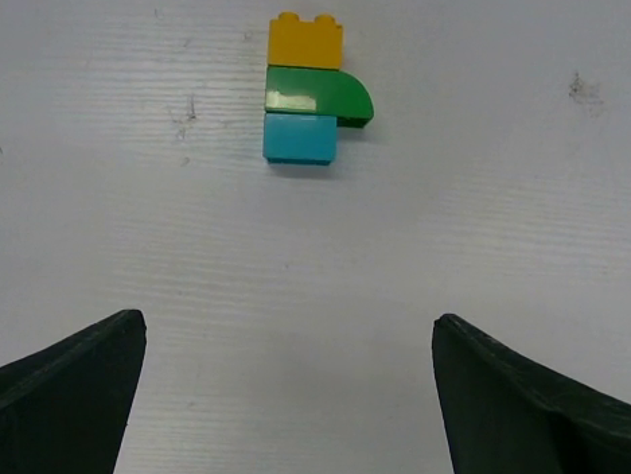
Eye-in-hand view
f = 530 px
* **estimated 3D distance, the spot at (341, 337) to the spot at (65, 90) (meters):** 0.181
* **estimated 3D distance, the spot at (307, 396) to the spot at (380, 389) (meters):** 0.037
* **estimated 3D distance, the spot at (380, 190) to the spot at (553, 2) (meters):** 0.124
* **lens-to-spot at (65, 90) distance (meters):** 0.254
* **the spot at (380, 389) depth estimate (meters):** 0.266
